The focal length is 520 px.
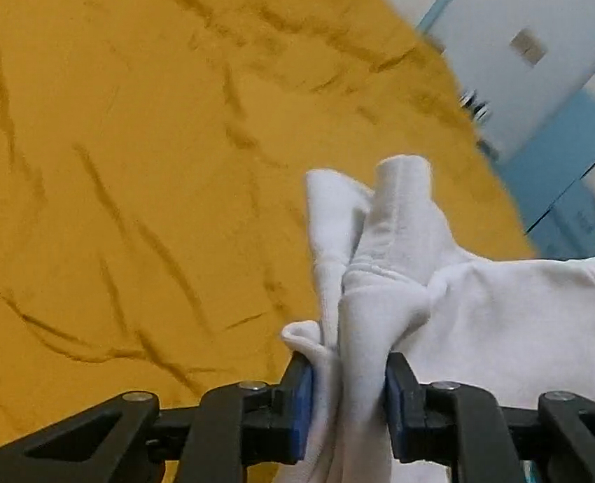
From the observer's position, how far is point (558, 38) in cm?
190.3

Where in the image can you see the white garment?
(491,311)

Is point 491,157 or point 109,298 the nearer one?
point 109,298

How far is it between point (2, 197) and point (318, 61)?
0.783 meters

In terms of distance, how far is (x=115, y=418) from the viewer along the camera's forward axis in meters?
0.092

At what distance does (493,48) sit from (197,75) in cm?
169.9

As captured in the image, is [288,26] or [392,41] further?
[392,41]

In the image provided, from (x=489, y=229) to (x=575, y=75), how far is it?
64.07 inches

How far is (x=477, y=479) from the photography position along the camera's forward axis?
2.62 inches

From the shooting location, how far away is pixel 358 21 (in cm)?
126.8

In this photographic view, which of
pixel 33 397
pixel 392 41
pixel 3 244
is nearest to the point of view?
pixel 33 397

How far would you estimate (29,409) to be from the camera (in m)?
0.227

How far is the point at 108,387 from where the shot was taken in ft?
0.874

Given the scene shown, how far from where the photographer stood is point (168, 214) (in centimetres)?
40.5

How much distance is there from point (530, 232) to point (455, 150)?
3.575 feet

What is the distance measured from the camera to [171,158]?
46.6 cm

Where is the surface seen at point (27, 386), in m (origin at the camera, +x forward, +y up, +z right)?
(0.235, -0.074, -0.140)

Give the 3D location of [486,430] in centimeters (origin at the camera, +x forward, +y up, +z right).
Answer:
(8.3, -3.3, 3.2)
